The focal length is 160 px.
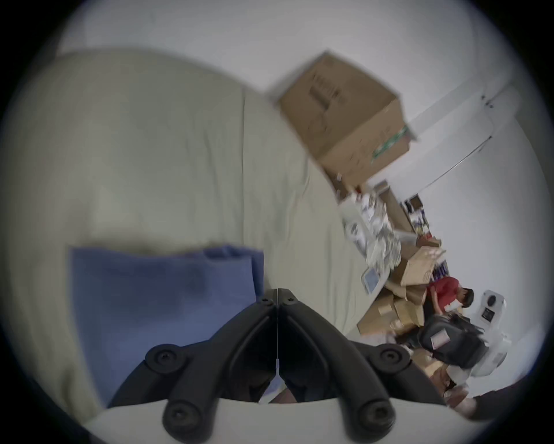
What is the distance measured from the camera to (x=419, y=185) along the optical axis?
196.6cm

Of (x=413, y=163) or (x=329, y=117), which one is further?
(x=413, y=163)

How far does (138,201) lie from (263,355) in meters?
0.21

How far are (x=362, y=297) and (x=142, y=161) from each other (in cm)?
61.9

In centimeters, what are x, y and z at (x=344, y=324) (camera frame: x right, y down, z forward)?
(16.2, 24.2, 32.3)

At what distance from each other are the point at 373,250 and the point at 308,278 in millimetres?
404

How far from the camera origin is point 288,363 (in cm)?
7.7

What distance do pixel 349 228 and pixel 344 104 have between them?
55.9 cm

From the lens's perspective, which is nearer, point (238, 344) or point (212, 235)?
point (238, 344)

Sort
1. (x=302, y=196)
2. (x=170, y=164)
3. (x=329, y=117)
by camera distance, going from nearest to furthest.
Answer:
1. (x=170, y=164)
2. (x=302, y=196)
3. (x=329, y=117)

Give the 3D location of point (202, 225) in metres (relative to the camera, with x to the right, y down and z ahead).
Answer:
(-0.101, 0.004, 0.209)

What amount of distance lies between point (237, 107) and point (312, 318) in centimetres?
58.9

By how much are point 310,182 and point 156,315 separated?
53.7 centimetres

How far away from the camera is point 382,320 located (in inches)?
42.03

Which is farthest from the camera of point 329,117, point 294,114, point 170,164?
point 294,114

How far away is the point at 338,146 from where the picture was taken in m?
0.63

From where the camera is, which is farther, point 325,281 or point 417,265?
point 417,265

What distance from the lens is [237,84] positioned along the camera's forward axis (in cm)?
59.3

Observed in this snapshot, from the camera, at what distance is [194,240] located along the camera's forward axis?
0.19 metres

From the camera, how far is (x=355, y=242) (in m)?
0.56

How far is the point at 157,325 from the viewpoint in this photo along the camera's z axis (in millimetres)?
112

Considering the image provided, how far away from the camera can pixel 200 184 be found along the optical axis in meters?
0.23

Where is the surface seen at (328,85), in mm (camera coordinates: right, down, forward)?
(264, -710, 630)
